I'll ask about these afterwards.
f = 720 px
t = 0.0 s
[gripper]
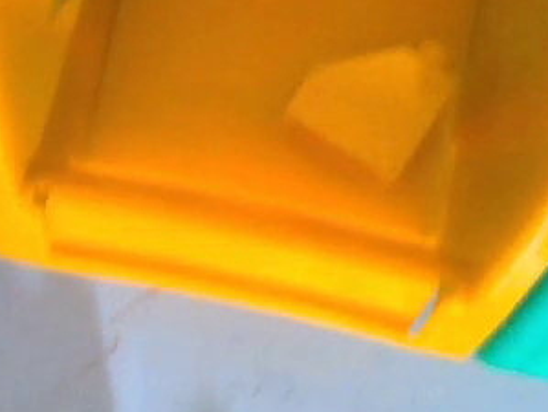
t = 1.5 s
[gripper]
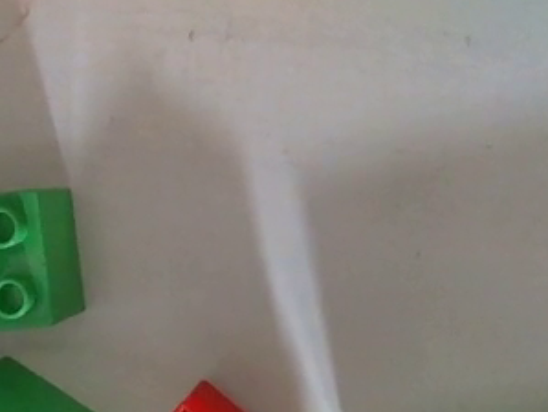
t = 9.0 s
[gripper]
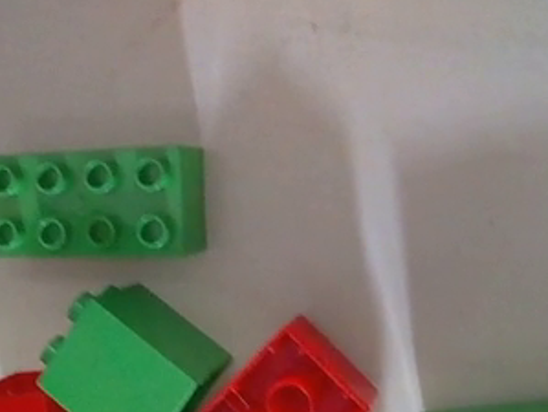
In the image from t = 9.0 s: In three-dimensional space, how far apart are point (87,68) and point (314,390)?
roughly 12.2 cm
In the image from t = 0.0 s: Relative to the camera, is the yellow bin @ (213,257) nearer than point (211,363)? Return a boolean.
true
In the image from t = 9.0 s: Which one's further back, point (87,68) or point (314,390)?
point (87,68)
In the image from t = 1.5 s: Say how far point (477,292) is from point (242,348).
roughly 5.7 cm
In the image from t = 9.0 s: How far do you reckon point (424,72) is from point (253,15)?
roughly 5.3 cm
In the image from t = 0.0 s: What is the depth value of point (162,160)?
roughly 19.8 cm
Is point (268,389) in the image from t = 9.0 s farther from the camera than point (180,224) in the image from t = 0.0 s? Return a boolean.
true
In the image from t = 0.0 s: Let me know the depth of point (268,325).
roughly 20.7 cm
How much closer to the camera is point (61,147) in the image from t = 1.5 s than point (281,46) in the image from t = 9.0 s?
3.3 cm
